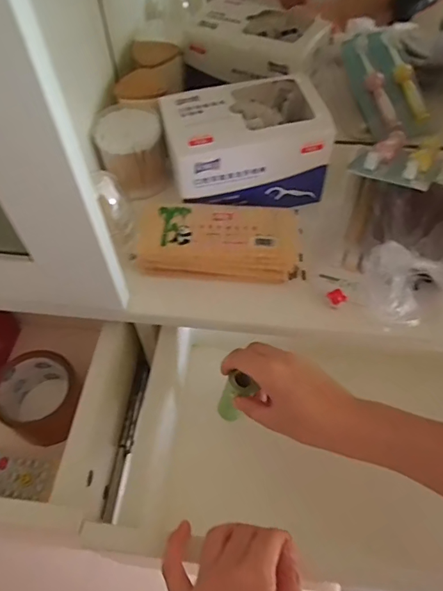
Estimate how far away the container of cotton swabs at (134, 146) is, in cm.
50.8
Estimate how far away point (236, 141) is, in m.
0.44
